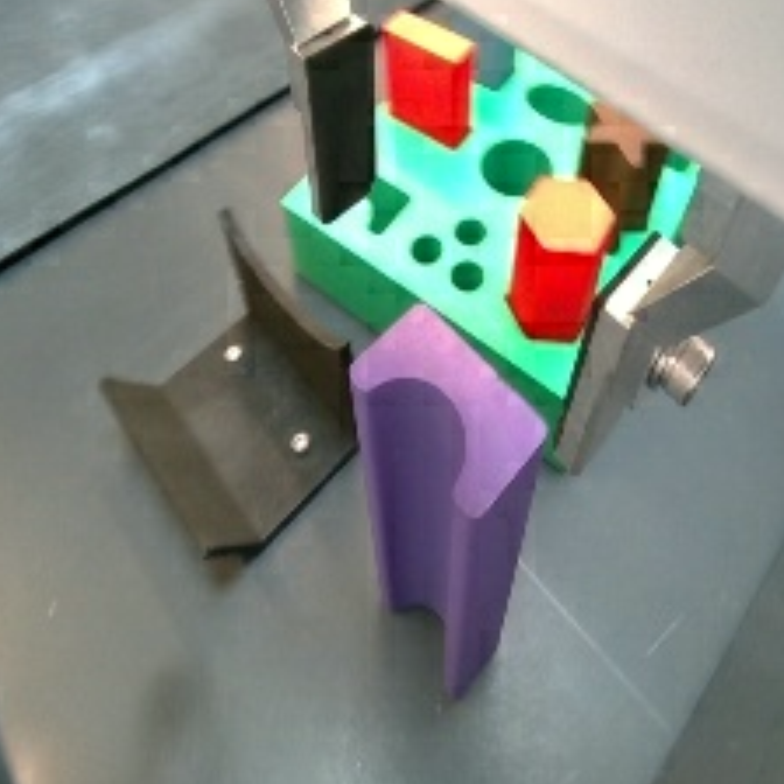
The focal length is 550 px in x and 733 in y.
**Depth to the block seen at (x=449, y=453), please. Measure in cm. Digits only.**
19.5

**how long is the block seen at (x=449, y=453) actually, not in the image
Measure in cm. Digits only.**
14.3

